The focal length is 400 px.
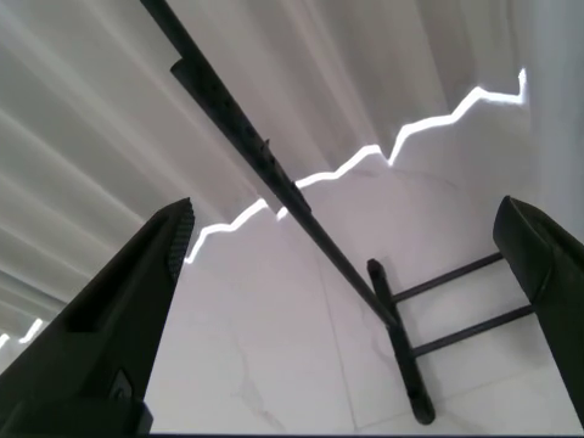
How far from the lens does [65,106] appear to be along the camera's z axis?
1058 millimetres

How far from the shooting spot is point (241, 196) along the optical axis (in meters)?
1.34

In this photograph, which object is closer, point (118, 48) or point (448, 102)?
point (118, 48)

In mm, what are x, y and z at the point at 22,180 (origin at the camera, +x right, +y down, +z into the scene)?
(-766, -109, 1162)

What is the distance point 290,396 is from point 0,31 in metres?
1.05

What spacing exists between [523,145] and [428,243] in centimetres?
37.8

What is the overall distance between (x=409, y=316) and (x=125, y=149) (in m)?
0.91

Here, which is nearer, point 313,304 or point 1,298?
point 313,304

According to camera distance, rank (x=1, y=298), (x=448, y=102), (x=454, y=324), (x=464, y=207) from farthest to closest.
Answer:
(x=1, y=298) → (x=448, y=102) → (x=464, y=207) → (x=454, y=324)

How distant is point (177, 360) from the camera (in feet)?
3.74

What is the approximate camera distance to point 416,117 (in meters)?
1.21

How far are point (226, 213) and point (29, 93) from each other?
0.64 meters

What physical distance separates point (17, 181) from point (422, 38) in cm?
120.0

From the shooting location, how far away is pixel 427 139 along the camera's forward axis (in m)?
1.20

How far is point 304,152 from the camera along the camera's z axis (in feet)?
4.14

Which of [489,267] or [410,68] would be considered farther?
[410,68]

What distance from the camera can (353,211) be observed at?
1167 millimetres

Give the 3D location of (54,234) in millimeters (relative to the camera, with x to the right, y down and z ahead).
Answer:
(-760, 49, 1302)

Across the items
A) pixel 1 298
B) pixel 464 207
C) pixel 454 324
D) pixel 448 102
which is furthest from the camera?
pixel 1 298

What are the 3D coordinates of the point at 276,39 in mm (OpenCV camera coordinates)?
(-37, -460, 1016)

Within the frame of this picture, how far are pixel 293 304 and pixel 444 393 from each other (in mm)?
438

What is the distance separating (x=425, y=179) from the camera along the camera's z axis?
1109 mm

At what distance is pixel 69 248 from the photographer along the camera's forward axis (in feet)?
4.44
